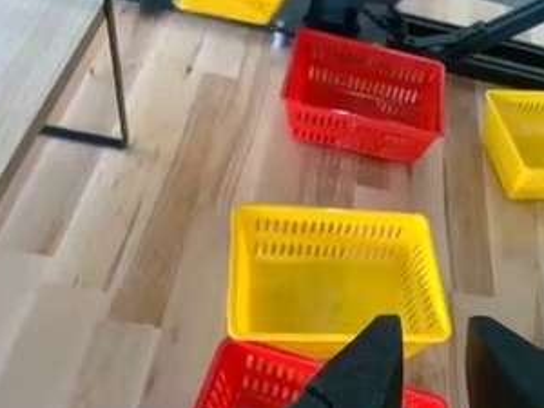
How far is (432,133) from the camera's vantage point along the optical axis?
1.748ft

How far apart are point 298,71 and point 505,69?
265mm

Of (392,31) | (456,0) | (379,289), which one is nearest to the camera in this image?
(379,289)

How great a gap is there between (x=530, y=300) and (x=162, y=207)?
1.082 ft

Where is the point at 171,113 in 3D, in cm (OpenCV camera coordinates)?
(-9.1, -8.5, 59.2)

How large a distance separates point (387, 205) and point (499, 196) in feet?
0.405

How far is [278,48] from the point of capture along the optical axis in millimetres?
677

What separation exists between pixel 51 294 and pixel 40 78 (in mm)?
160

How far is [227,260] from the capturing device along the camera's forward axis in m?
0.491

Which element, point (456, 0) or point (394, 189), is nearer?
point (394, 189)

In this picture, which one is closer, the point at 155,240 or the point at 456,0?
the point at 155,240

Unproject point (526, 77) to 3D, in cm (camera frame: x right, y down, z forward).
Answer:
(30.7, -15.6, 67.8)

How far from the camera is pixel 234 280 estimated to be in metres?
0.412

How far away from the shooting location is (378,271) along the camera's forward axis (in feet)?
1.608

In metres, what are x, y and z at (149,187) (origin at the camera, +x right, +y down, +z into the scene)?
(-0.100, -0.013, 0.532)

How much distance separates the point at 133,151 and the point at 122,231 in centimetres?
8.8

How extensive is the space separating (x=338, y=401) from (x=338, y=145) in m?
0.512

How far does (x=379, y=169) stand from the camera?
57.3 cm

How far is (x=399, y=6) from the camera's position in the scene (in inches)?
29.80

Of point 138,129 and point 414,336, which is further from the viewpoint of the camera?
point 138,129

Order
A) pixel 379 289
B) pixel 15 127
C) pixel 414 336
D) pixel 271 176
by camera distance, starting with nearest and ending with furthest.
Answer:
pixel 15 127, pixel 414 336, pixel 379 289, pixel 271 176

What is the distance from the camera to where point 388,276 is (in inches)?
19.22

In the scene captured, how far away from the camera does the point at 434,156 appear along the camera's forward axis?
594 millimetres
